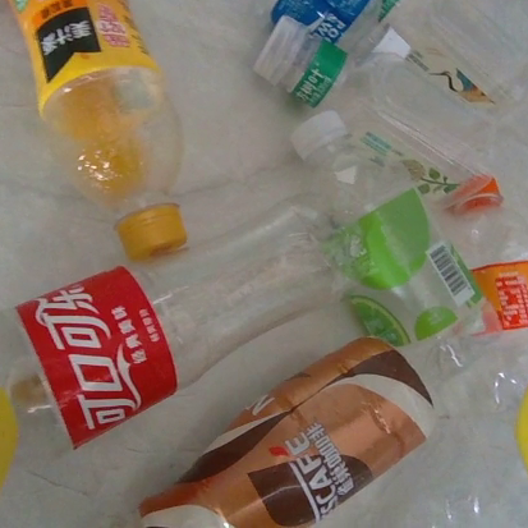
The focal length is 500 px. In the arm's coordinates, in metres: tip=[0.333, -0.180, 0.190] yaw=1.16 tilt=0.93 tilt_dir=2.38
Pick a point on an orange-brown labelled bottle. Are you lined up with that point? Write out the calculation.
Orange-brown labelled bottle: at (105, 109)
Spot straight below the gripper: (130, 425)
Error right in the picture ~ -0.026 m
Error up in the picture ~ 0.133 m
Picture right, in the arm's axes = (cos(yaw), sin(yaw)) = (cos(1.16), sin(1.16)) = (0.399, 0.917)
Picture up, in the arm's axes = (-sin(yaw), cos(yaw)) = (-0.917, 0.399)
Move = error right * picture right + error up * picture up = -0.026 * (0.399, 0.917) + 0.133 * (-0.917, 0.399) = (-0.132, 0.029) m
New position = tip + move = (0.333, -0.180) + (-0.132, 0.029) = (0.201, -0.151) m
Length of the move = sqrt((-0.132)**2 + 0.029**2) = 0.135 m
Lined up (within 0.02 m)? 0.135 >= 0.02, so no
